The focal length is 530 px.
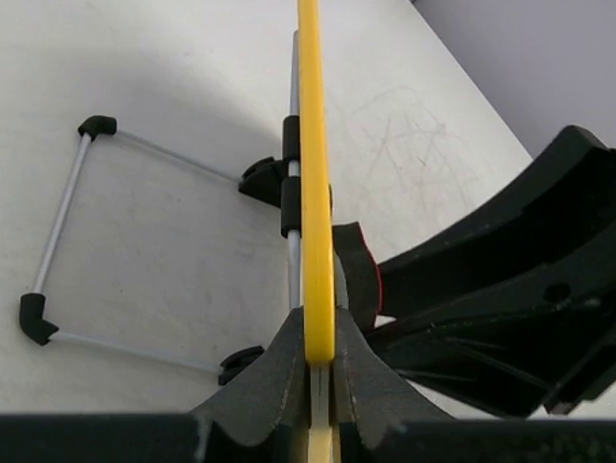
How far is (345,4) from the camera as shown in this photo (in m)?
0.710

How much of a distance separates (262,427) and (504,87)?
85.7 cm

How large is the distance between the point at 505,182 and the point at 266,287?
44.0 cm

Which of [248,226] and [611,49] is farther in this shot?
[611,49]

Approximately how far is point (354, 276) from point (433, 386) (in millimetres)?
62

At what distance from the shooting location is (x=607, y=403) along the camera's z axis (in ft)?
1.719

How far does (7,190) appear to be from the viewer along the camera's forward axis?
0.290 metres

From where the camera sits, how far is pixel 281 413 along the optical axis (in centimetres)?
7.7

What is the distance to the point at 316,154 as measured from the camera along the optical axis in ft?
0.388

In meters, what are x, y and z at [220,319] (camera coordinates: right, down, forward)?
(-0.052, 0.053, 0.320)

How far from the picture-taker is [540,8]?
30.50 inches

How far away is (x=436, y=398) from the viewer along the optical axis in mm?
382

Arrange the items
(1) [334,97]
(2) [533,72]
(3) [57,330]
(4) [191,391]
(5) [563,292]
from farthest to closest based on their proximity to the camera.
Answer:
(2) [533,72]
(1) [334,97]
(4) [191,391]
(3) [57,330]
(5) [563,292]

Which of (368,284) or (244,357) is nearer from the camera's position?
(368,284)

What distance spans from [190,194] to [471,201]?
34.9 cm

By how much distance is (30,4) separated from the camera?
0.380 m

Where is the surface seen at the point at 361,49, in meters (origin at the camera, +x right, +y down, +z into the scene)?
(0.066, -0.221, 0.657)

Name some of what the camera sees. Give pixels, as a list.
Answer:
- wire stand [61,219]
